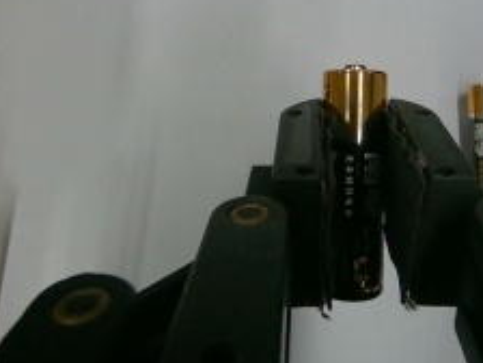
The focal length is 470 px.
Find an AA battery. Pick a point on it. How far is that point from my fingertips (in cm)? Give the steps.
Where the fingertips would meet: pixel (350, 157), depth ≈ 11.4 cm
AA battery: pixel (352, 85), depth ≈ 9.1 cm
Ahead = object depth - fingertip depth = 9.1 - 11.4 = -2.3 cm
Right of the fingertips ≈ -0.1 cm
Down from the fingertips ≈ -1.5 cm
Distance = √(ahead² + right² + down²) = √((-2.3)² + (-0.1)² + (-1.5)²) = 2.7 cm
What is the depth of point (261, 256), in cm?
6.1
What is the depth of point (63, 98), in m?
0.222
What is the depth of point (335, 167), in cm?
9.0
